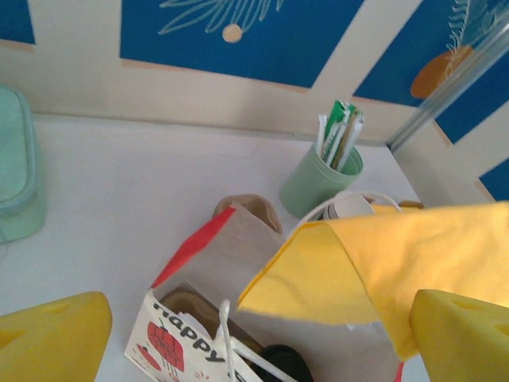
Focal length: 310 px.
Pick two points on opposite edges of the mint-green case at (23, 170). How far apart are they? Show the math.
Physical size ≈ 21.7 cm
Endpoints: (23, 96), (23, 237)
Apparent size = 237 − 96 = 141 px
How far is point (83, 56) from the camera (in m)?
0.54
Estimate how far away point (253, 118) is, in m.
0.77
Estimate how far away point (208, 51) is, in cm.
58.9
